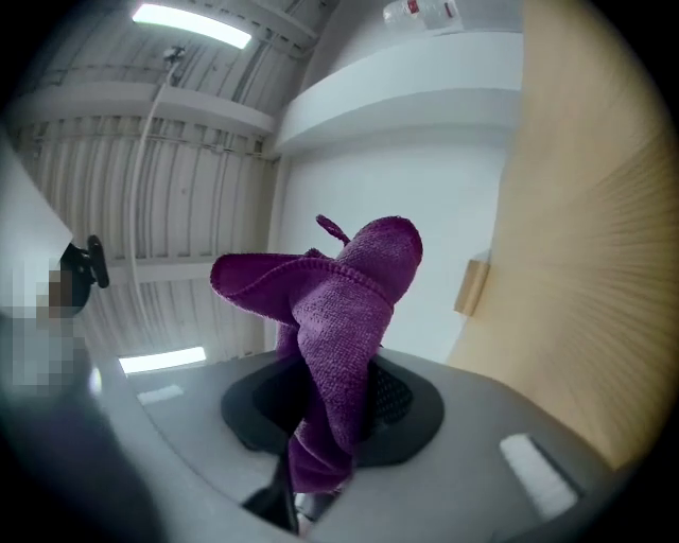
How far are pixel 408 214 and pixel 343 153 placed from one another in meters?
0.706

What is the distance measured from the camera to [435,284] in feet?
2.467

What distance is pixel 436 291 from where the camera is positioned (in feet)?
2.455

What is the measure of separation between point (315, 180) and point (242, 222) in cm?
103.6

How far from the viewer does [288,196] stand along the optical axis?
1556 mm

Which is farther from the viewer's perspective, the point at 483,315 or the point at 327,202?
the point at 327,202

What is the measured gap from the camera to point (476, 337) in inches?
16.25

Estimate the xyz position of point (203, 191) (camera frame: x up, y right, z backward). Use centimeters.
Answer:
(78.6, -138.9, -126.8)

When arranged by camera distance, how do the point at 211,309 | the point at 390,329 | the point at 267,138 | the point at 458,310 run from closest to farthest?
the point at 458,310 < the point at 390,329 < the point at 267,138 < the point at 211,309

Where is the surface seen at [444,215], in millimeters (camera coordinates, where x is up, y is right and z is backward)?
(257, 517, -691)

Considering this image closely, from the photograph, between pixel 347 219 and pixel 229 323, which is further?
pixel 229 323

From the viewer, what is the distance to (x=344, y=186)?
1.078m

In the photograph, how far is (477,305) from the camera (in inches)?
19.98

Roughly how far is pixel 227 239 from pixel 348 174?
1.496 metres

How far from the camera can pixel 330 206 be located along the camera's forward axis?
3.874ft

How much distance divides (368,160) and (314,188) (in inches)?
21.08

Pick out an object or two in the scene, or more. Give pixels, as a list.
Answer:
- cloth (345, 302)

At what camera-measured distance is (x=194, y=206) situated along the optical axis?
4.122ft
